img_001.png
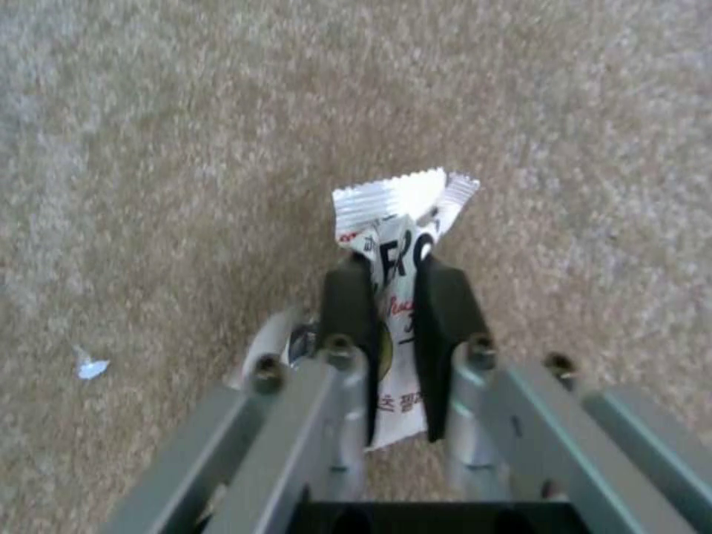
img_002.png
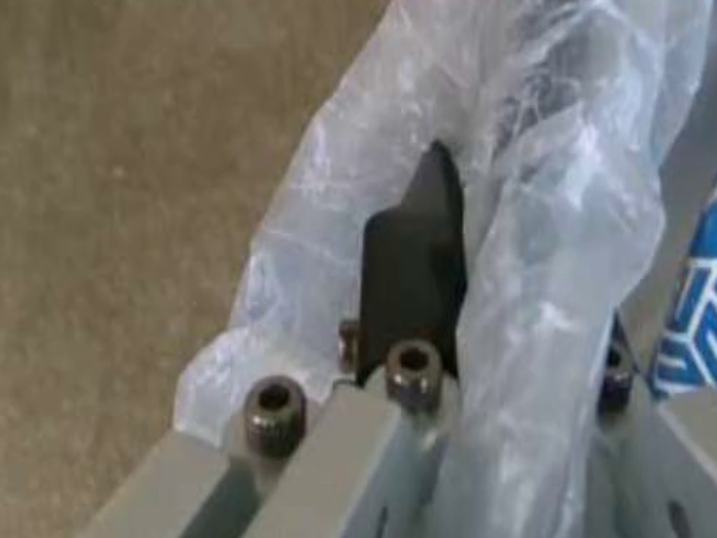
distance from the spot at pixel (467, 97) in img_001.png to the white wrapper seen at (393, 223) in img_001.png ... 6.7 cm.
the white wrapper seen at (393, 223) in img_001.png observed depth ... 12.3 cm.
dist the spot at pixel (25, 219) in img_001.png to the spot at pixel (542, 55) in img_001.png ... 22.1 cm.
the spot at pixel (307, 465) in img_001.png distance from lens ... 6.3 cm.
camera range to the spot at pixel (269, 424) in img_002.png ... 9.6 cm.
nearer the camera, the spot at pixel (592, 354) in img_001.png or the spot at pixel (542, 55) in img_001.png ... The spot at pixel (592, 354) in img_001.png.
